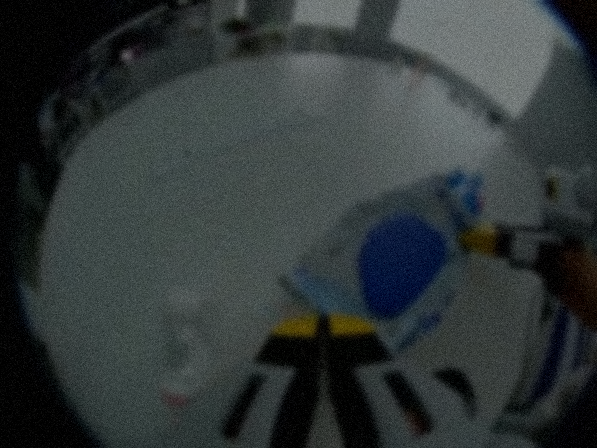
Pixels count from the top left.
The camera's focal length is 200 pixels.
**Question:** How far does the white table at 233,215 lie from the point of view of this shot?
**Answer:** 7.5 inches

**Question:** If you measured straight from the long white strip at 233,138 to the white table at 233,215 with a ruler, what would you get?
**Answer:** 5.4 inches

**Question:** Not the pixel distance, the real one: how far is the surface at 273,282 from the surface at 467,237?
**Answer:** 8.3 inches

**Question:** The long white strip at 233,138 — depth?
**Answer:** 9.8 inches

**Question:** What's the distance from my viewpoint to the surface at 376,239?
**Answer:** 6.3 inches

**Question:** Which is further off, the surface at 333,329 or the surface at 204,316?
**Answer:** the surface at 204,316

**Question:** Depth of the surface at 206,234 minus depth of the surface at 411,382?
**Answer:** 5.1 inches

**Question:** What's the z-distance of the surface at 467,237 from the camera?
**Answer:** 6.9 inches

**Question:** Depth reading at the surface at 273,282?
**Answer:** 6.4 inches

